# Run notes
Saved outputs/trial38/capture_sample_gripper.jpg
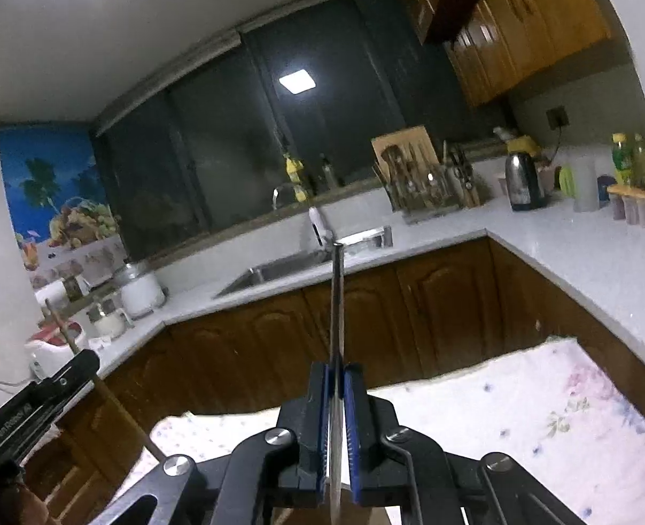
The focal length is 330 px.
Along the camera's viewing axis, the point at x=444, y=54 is 1.58m out.
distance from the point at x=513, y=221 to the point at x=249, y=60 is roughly 1.74m
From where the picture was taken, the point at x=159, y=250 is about 2.10m away.
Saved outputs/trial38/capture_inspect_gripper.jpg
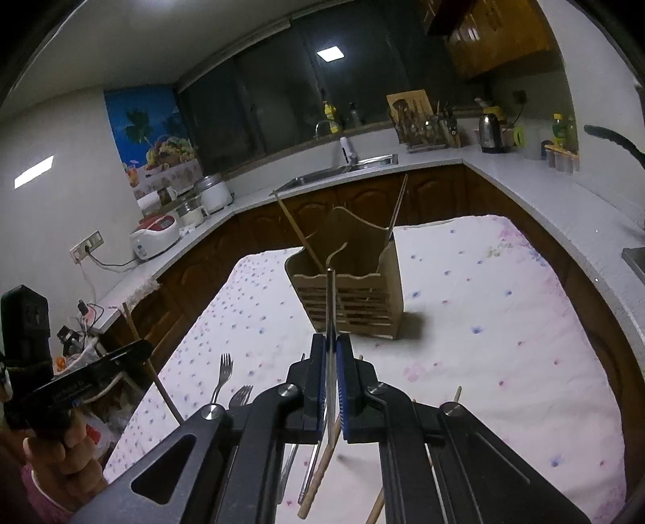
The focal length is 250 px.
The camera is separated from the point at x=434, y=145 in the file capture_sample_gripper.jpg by 1.70m.
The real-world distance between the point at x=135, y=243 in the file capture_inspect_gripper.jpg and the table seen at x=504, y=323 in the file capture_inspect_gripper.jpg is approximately 1.73m.
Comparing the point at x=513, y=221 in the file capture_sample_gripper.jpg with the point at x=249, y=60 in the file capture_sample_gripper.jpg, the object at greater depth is the point at x=249, y=60 in the file capture_sample_gripper.jpg.
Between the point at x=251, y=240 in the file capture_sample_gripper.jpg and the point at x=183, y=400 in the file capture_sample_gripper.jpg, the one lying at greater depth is the point at x=251, y=240 in the file capture_sample_gripper.jpg.
